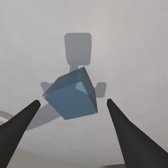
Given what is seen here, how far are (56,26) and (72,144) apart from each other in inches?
18.68

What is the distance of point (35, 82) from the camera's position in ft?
0.530

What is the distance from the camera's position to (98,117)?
8.59 inches

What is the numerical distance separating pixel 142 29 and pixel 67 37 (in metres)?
0.116

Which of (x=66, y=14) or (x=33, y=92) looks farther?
(x=33, y=92)

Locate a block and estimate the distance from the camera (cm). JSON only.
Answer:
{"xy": [73, 95], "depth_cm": 9.2}

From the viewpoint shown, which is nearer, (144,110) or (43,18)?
(43,18)

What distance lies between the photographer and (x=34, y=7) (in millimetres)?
95

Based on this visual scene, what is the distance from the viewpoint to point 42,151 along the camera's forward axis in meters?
0.446

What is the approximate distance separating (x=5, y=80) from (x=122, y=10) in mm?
271

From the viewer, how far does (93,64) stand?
0.131 m

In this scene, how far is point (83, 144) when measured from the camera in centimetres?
33.9

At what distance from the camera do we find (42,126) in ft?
0.893

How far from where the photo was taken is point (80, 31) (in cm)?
10.6

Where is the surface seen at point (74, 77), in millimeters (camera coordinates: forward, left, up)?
(101, 14, 9)

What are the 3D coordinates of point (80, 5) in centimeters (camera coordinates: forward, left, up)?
(9.1, 0.5, 10.7)

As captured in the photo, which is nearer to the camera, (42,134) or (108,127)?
(108,127)

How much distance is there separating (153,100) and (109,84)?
121mm
